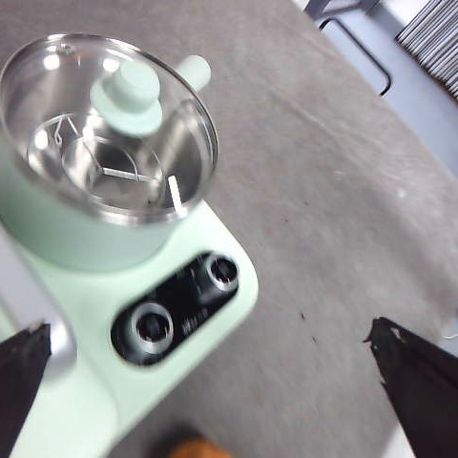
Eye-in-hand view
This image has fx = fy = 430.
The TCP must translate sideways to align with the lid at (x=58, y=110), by 115 millimetres to the left.
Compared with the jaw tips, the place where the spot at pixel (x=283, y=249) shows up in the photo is higher.
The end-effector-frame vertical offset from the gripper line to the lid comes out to 41 millimetres up.
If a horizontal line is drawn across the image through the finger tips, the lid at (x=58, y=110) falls above it.
